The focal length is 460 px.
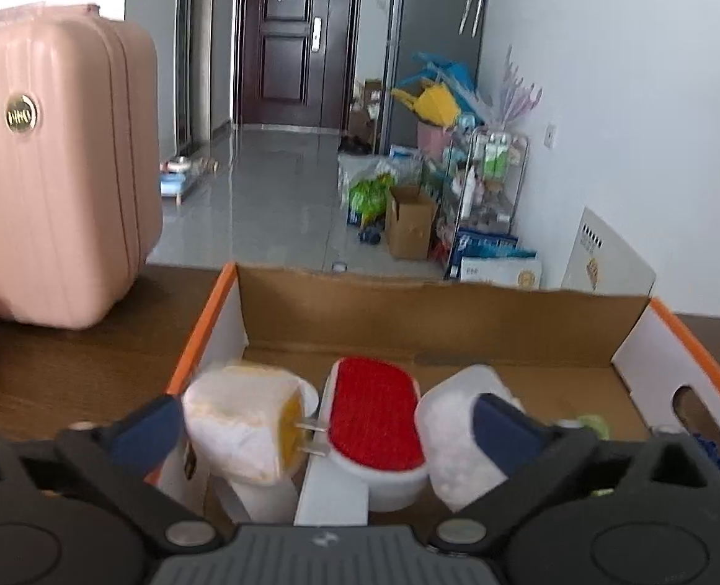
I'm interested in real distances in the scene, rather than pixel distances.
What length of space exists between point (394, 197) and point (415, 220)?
28.9 cm

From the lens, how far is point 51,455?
7.6 centimetres

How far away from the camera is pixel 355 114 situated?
3913 millimetres

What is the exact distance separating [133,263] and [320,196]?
2549mm

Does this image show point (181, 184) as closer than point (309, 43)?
Yes

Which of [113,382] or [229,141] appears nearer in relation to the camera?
[113,382]

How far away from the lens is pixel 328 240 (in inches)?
91.11

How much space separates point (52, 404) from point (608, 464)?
0.306 m

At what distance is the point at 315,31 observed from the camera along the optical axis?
12.566 feet

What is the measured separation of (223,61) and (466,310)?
417.7 centimetres

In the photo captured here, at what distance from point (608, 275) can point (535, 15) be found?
48.47 inches

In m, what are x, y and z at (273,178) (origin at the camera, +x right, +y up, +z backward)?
(-0.583, 0.769, -3.043)

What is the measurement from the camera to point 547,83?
1559mm

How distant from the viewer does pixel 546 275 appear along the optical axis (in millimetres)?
1535

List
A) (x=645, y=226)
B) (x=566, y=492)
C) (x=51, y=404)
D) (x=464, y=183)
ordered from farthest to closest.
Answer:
(x=464, y=183)
(x=645, y=226)
(x=51, y=404)
(x=566, y=492)

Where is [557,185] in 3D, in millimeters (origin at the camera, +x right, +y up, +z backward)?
(693, 369, -1490)

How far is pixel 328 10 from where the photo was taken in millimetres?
3735

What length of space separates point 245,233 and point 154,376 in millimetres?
2091

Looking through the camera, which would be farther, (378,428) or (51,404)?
(51,404)

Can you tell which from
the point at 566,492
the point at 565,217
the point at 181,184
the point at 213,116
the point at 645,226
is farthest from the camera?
the point at 213,116

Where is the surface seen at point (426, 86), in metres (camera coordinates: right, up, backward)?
(0.374, 1.116, -2.339)

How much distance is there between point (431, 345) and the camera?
13.11 inches

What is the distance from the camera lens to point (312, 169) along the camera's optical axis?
3291 mm
